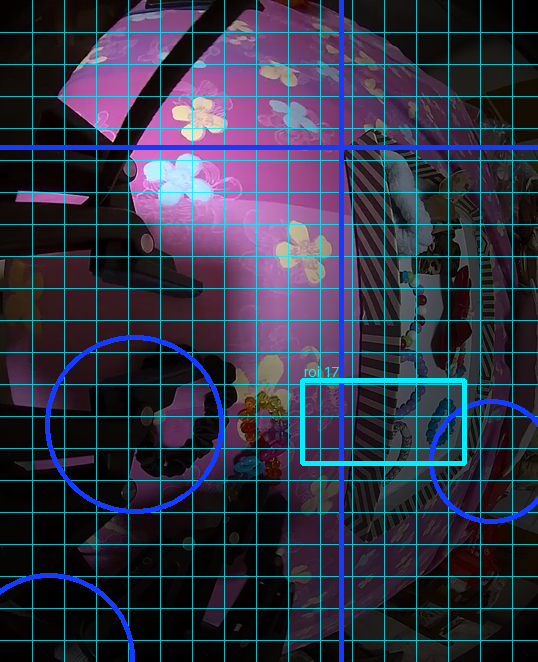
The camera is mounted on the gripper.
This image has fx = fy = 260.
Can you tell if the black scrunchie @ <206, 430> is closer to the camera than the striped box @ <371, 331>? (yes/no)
yes
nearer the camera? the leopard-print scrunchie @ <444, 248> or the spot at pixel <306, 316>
the spot at pixel <306, 316>
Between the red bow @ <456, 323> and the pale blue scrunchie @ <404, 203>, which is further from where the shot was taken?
the red bow
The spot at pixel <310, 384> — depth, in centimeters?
15.8 cm
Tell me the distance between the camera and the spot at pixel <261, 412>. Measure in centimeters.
14.5 cm
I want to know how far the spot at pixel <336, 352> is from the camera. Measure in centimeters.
16.4 cm
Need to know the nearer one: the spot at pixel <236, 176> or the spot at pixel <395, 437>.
the spot at pixel <236, 176>
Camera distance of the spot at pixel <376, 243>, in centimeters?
14.7 cm
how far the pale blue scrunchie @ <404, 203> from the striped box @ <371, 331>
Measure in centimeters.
9.5 cm
